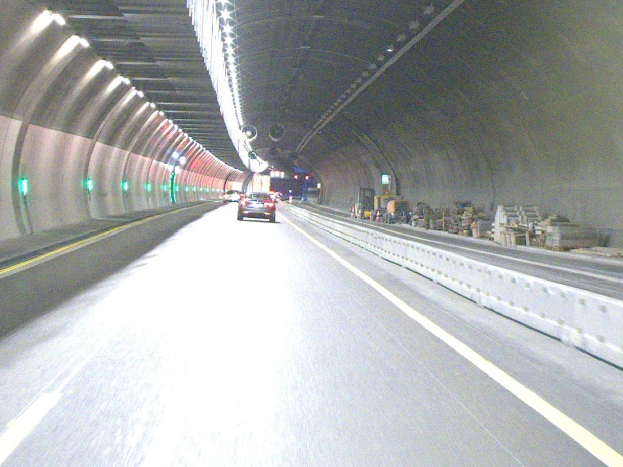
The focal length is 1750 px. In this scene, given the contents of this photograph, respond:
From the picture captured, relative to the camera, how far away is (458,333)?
60.3ft

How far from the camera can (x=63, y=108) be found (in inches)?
1957

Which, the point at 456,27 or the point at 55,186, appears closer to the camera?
the point at 55,186

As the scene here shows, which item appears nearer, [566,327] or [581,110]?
[566,327]

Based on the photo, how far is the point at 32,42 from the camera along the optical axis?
38091 mm

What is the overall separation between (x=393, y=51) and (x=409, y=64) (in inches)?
172

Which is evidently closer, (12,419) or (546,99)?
(12,419)

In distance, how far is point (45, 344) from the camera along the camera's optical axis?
55.0ft

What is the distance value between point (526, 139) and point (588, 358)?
2098 inches

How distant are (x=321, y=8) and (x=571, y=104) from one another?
1265 cm

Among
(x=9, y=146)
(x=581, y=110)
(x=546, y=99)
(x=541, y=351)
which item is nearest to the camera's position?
(x=541, y=351)

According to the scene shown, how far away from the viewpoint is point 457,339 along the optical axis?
57.8 feet

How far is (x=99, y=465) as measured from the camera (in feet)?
31.1

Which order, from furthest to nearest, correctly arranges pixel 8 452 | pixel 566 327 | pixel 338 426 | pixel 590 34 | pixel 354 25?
pixel 354 25, pixel 590 34, pixel 566 327, pixel 338 426, pixel 8 452

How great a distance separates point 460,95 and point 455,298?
176 feet

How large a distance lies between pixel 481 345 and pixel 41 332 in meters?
4.67

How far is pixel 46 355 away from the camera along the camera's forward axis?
15589mm

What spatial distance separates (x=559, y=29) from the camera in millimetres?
48758

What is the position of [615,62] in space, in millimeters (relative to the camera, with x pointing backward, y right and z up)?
(-46174, 7981, 4466)

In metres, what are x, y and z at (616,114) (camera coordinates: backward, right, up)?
(-50.35, 8.73, 3.38)

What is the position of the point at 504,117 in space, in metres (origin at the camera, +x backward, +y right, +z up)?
(-70.91, 7.80, 4.64)

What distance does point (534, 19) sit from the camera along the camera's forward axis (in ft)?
164

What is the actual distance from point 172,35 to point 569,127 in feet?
60.4
